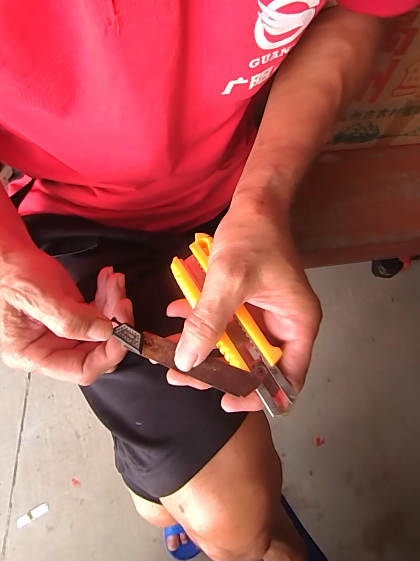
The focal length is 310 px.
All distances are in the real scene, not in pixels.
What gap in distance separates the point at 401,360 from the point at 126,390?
872 millimetres

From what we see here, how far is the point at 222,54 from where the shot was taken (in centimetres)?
21.3

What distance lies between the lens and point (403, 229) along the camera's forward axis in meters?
0.632

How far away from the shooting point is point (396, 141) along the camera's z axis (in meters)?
0.696

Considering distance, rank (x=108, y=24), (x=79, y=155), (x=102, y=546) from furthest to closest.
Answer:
(x=102, y=546), (x=79, y=155), (x=108, y=24)

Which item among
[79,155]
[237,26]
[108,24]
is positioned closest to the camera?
[108,24]

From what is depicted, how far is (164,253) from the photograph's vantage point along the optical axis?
35.2 centimetres

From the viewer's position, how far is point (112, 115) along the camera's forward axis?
0.786 feet

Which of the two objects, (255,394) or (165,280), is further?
(165,280)

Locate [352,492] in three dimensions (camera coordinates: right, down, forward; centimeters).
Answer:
(33.6, 49.9, 74.0)

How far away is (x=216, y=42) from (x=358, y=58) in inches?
5.42

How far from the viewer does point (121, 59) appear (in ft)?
0.619

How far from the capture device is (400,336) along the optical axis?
2.978 feet

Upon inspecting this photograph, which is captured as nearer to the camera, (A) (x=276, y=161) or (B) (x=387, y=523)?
(A) (x=276, y=161)

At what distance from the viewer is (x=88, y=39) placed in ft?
0.616

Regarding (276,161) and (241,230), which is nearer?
(241,230)

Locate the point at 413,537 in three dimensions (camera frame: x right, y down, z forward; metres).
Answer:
(0.443, 0.560, 0.683)

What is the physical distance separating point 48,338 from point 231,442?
151mm

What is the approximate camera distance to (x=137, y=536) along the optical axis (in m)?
0.684

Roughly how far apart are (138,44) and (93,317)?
17.2 cm

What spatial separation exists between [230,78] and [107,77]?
8.8 cm

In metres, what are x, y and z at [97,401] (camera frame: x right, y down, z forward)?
(-0.102, 0.109, 0.283)

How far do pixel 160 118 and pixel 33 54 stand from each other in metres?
0.085
